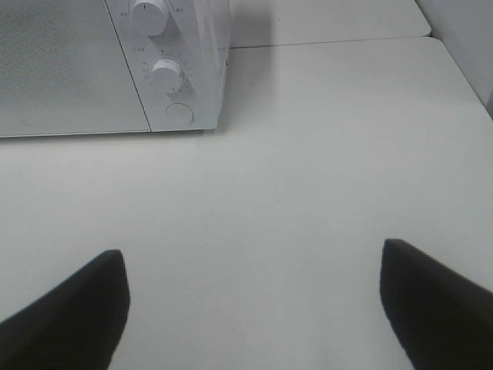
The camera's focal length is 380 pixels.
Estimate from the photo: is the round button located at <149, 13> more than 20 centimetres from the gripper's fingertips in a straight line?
yes

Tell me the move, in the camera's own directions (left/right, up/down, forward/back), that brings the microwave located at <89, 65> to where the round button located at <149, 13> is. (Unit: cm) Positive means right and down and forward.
[+8.8, -3.5, -6.6]

